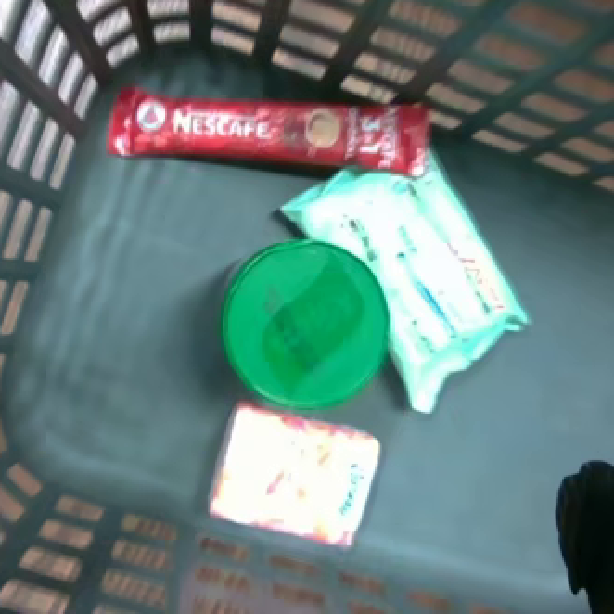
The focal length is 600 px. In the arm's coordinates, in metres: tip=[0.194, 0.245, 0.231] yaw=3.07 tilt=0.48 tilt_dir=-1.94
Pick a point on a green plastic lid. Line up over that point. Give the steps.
Green plastic lid: at (307, 305)
Spot straight below the gripper: (228, 372)
Offset right in the picture ≈ 0.029 m
Offset up in the picture ≈ 0.025 m
Picture right, in the arm's axes = (cos(yaw), sin(yaw)) = (cos(3.07), sin(3.07)) = (-0.997, 0.072)
Picture up, in the arm's axes = (-sin(yaw), cos(yaw)) = (-0.072, -0.997)
Move = offset right × picture right + offset up × picture up = 0.029 × (-0.997, 0.072) + 0.025 × (-0.072, -0.997) = (-0.031, -0.023) m
New position = tip + move = (0.194, 0.245) + (-0.031, -0.023) = (0.163, 0.222) m
Length of the move = √((-0.031)² + (-0.023)²) = 0.039 m
Lined up to begin with (within 0.02 m)? 0.039 ≥ 0.02, so no
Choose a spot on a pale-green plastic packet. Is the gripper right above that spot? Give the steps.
Pale-green plastic packet: at (388, 216)
Spot straight below the gripper: (228, 372)
Offset right in the picture ≈ 0.079 m
Offset up in the picture ≈ 0.067 m
Picture right, in the arm's axes = (cos(yaw), sin(yaw)) = (cos(3.07), sin(3.07)) = (-0.997, 0.072)
Picture up, in the arm's axes = (-sin(yaw), cos(yaw)) = (-0.072, -0.997)
Move = offset right × picture right + offset up × picture up = 0.079 × (-0.997, 0.072) + 0.067 × (-0.072, -0.997) = (-0.084, -0.061) m
New position = tip + move = (0.194, 0.245) + (-0.084, -0.061) = (0.110, 0.184) m
Length of the move = √((-0.084)² + (-0.061)²) = 0.104 m
Lined up (within 0.02 m)? 0.104 ≥ 0.02, so no
